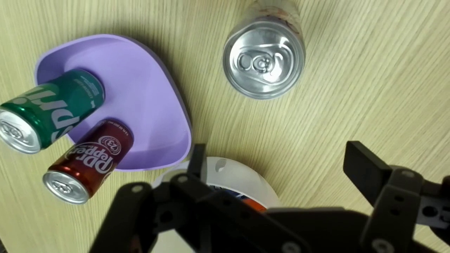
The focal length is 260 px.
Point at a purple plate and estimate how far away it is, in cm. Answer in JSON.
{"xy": [140, 88], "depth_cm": 32.3}
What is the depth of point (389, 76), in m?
0.259
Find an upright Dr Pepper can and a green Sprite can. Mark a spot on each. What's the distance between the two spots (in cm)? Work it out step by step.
Upright Dr Pepper can: at (93, 158), depth ~ 29.8 cm
Green Sprite can: at (59, 105), depth ~ 26.8 cm
Difference in the image plane ~ 6.2 cm
Depth difference = 29.8 - 26.8 = 3.0 cm
Straight-line distance = sqrt(difference in the image plane**2 + depth difference**2) = sqrt(6.2**2 + 3.0**2) = 6.9 cm
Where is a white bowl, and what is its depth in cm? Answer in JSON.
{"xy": [242, 172], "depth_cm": 29.6}
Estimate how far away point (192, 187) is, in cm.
10.5
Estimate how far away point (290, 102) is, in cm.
29.6
